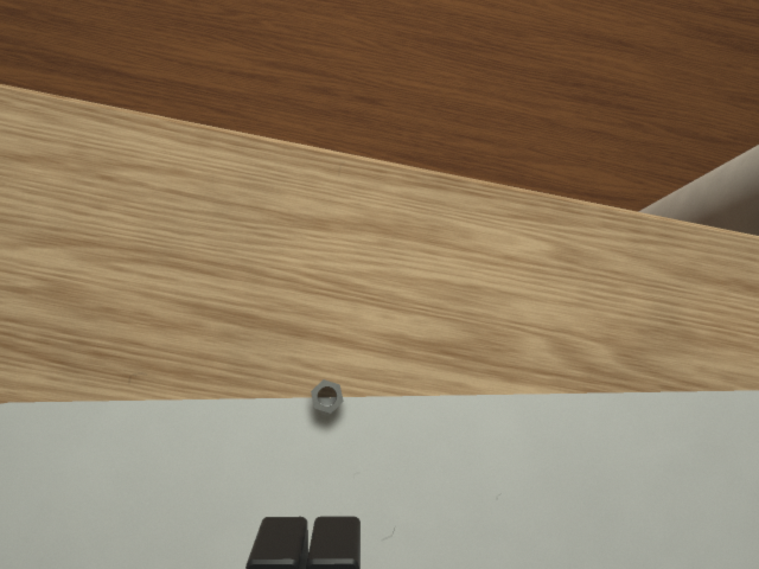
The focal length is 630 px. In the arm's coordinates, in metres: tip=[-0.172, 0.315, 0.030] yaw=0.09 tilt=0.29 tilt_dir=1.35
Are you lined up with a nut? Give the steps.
Nut: at (335, 388)
Spot straight below the gripper: (311, 479)
Offset right in the image ≈ 0.007 m
Offset up in the image ≈ 0.029 m
Image right, in the arm's axes = (cos(yaw), sin(yaw)) = (cos(0.09), sin(0.09)) = (0.996, 0.090)
Image up, in the arm's axes = (-sin(yaw), cos(yaw)) = (-0.090, 0.996)
Move = offset right · image right + offset up · image up = 0.007 · (0.996, 0.090) + 0.029 · (-0.090, 0.996) = (0.004, 0.030) m
Goal = tip + move = (-0.172, 0.315) + (0.004, 0.030) = (-0.168, 0.345) m
Distance to move = √(0.004² + 0.030²) = 0.030 m
Lined up (within 0.02 m)? 0.030 ≥ 0.02, so no
